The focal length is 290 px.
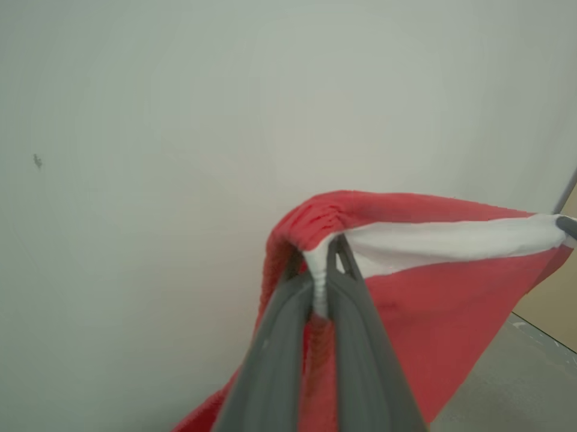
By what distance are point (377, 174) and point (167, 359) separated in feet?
1.193

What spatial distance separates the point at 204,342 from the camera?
361mm

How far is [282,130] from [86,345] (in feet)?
0.935

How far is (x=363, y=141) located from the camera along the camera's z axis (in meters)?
0.385

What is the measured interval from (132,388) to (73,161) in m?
0.254

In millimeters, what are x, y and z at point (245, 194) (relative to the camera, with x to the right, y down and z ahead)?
(-45, -23, 318)

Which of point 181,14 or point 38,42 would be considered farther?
point 181,14

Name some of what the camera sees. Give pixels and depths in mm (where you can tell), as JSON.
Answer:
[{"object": "pale wall", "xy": [170, 119], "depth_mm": 255}, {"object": "garment", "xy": [441, 300]}]

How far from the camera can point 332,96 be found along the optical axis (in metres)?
0.330

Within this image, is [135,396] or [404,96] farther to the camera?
[404,96]

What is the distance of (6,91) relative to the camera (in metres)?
0.197

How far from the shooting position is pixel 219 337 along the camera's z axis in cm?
37.2

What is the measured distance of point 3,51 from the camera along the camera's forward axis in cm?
18.9

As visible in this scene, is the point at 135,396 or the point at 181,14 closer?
the point at 181,14

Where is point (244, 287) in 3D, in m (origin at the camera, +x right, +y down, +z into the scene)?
(-0.053, 0.090, 0.366)

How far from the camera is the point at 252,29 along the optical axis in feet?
0.854

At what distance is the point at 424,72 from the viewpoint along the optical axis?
0.387 m

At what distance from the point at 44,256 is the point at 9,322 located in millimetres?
63
